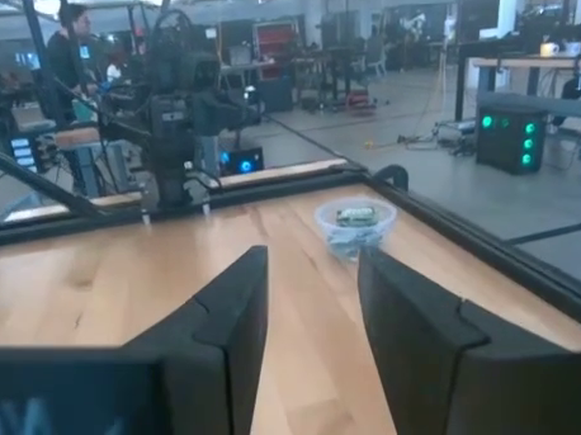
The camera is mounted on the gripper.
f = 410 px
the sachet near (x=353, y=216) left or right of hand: right
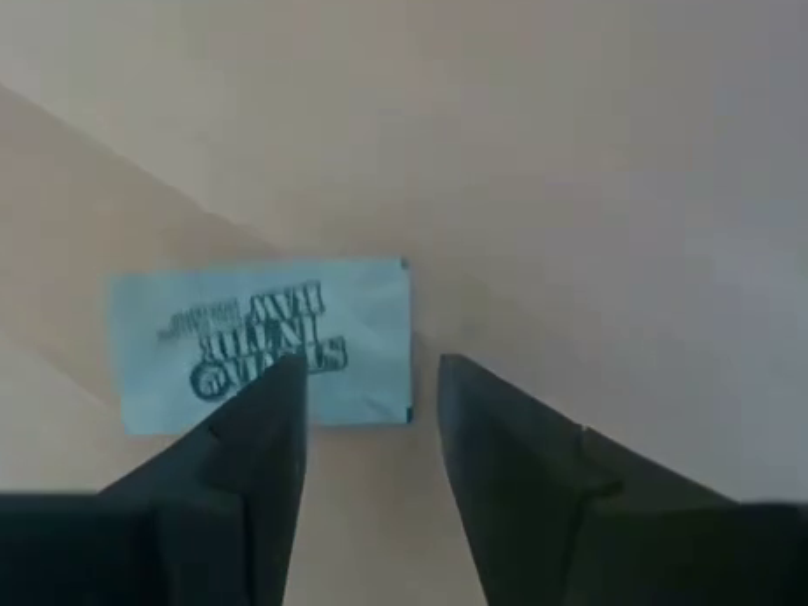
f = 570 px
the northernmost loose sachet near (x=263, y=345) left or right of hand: left
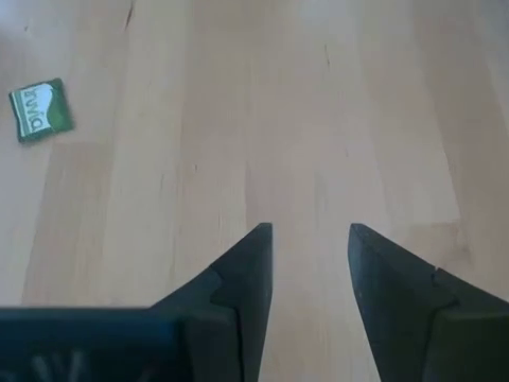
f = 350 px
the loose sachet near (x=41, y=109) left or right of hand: left
